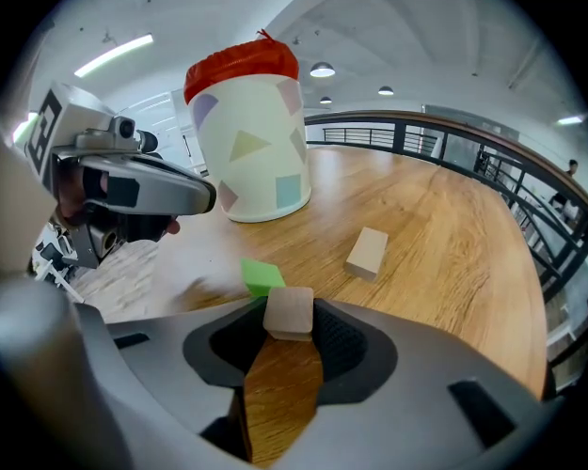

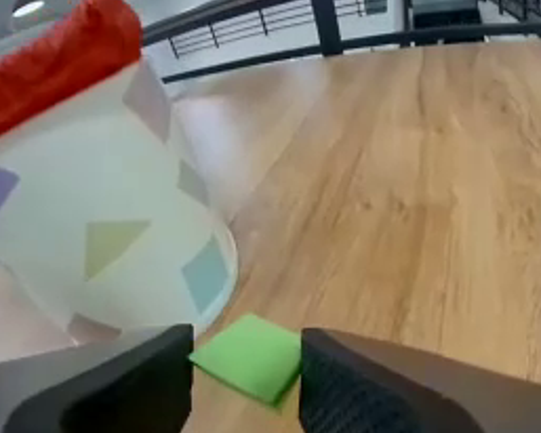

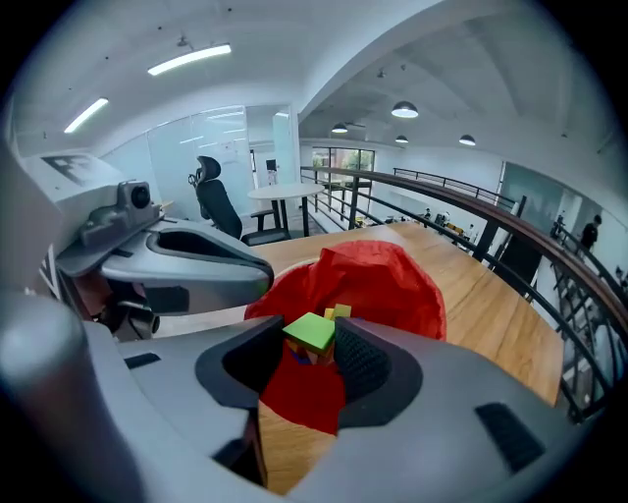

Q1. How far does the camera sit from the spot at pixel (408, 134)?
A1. About 486.4 centimeters

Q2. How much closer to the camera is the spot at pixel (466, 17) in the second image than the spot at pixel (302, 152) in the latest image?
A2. 117.9 centimeters

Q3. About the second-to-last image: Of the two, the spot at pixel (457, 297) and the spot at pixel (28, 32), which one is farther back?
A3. The spot at pixel (28, 32)

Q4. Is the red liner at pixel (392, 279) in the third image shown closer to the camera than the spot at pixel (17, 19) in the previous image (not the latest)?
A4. Yes

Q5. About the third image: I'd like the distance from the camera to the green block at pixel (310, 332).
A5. About 9.7 centimeters

